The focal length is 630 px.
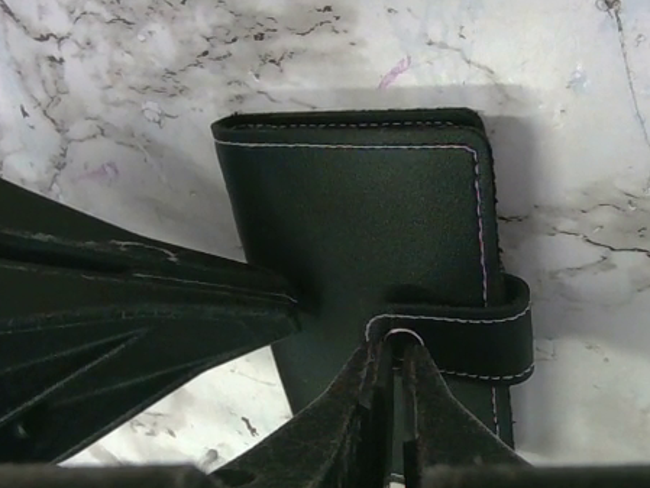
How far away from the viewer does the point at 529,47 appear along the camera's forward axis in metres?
0.125

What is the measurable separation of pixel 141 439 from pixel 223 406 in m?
0.074

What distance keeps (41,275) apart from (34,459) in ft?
0.191

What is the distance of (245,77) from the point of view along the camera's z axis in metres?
0.170

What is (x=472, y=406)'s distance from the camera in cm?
15.5

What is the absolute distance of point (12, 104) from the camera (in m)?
0.232

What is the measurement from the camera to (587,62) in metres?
0.120

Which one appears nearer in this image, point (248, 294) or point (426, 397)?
point (426, 397)

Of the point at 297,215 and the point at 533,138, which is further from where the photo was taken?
the point at 297,215

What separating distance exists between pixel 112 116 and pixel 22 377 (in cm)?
8.6

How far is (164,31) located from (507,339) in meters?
0.121

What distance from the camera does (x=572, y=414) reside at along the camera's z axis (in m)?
0.159

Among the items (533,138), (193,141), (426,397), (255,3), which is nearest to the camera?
(426,397)

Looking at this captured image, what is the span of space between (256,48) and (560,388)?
0.384ft

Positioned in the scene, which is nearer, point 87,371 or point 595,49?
point 595,49

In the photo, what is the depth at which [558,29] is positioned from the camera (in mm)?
120

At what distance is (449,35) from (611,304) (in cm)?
7.1

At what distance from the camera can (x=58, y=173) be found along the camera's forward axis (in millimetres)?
236

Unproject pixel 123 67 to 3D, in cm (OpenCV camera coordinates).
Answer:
(-5.7, -5.0, 19.3)

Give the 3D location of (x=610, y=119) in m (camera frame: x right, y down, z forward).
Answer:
(0.058, -0.025, 0.122)

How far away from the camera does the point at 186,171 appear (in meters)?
0.199

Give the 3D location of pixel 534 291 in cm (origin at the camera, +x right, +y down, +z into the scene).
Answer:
(5.2, 1.2, 14.9)

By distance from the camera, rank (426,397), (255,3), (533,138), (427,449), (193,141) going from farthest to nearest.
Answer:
(193,141), (255,3), (533,138), (426,397), (427,449)
